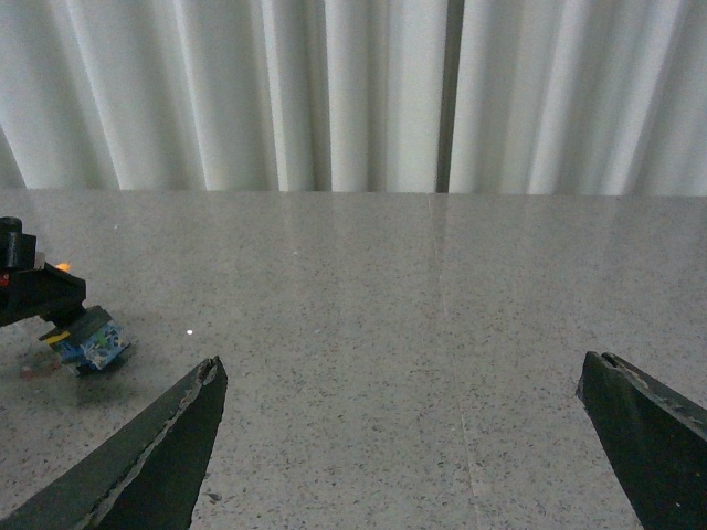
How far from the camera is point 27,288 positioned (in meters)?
0.26

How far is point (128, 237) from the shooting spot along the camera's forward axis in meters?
0.53

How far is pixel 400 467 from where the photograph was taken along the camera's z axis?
10.14 inches

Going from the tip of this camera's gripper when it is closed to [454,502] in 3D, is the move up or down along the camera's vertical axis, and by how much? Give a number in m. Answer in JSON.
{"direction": "down", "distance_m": 0.105}

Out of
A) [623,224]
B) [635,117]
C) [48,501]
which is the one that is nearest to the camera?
[48,501]

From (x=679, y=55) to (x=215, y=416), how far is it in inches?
28.65

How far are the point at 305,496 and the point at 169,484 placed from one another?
190 mm

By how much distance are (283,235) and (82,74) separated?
40.2 centimetres

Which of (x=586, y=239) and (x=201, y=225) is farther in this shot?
(x=201, y=225)

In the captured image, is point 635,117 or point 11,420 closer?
point 11,420

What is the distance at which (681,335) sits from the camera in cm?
36.5

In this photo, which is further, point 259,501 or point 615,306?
point 615,306

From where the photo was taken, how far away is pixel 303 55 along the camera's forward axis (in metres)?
0.60

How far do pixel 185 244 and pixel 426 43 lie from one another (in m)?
0.40

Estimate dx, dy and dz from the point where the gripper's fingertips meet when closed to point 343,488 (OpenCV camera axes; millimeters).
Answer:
(-14, 101, 146)

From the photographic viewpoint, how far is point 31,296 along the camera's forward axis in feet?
0.87

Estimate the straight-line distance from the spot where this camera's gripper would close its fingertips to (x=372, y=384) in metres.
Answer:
0.22

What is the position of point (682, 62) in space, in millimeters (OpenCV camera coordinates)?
(431, -273, 572)

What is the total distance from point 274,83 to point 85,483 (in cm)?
61.8

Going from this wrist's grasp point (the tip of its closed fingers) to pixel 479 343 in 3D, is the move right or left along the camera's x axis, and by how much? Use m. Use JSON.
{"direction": "right", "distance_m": 0.094}

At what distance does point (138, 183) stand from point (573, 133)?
661 mm

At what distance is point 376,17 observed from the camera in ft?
1.89

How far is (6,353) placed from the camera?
1.127 feet

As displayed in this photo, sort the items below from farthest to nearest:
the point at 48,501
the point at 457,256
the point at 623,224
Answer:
the point at 623,224
the point at 457,256
the point at 48,501

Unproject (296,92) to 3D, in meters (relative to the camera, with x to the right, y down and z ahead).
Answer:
(-0.081, -0.252, 0.619)

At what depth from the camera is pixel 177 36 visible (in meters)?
0.58

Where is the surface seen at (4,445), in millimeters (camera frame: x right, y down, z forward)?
(-217, 109, 271)
